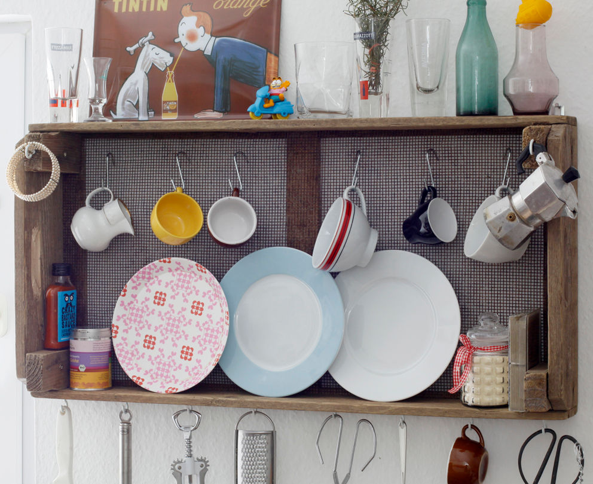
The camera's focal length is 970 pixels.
(1) Distance between the white dinner plate @ column 395, row 327 and the light blue plate @ column 269, row 304 please
Use m. Format: JSON
Solution: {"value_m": 0.20}
(2) how far away is the surface at column 171, row 18 from the camera in this shot
Use m. Format: JSON
Solution: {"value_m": 1.52}
(3) what's the real distance the weathered wood plank @ column 317, row 124 to the aluminium espresso maker @ column 532, row 199
Use m. Format: JSON
Solution: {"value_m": 0.32}
(4) How far from the pink patterned plate @ column 170, row 325 is the surface at column 171, row 18? Use m. Format: JSON
Solution: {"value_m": 0.48}
(5) The aluminium espresso maker: more than 0.6 metres from the lens or not? Format: JSON
Solution: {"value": true}
(6) Please determine how far apart the surface at column 34, row 251 and the surface at column 455, row 147 are. Use m. Format: JSON
Solution: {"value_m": 0.66}
(7) quick q: the weathered wood plank @ column 317, row 124 under 0.58 metres from the cam? Format: JSON
Solution: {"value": false}
(8) What distance separates the white dinner plate @ column 395, row 327 from the camera? Use m. Format: JSON
Solution: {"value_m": 1.46}
